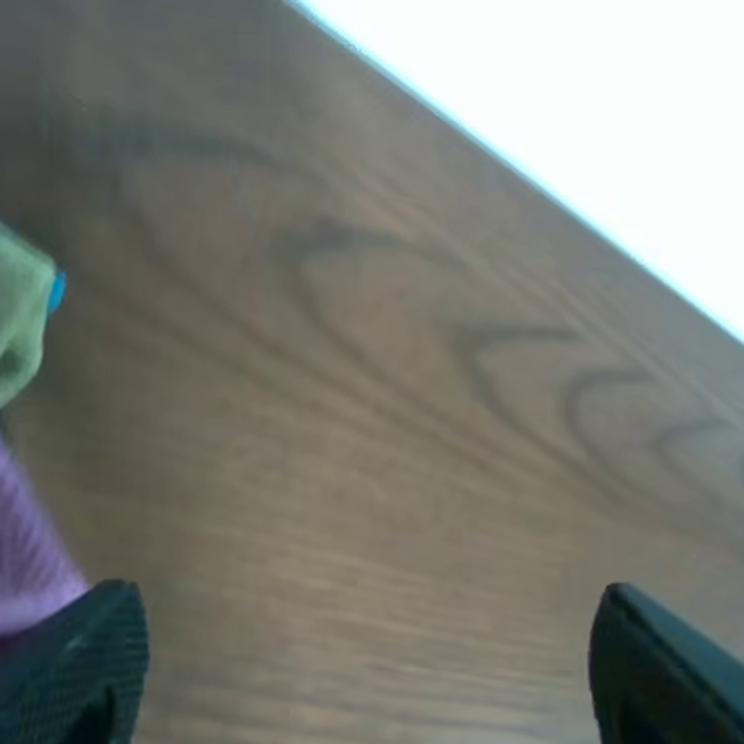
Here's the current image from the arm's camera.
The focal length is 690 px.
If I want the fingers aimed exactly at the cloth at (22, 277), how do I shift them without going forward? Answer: Adjust 0.089 meters to the left and 0.016 meters up.
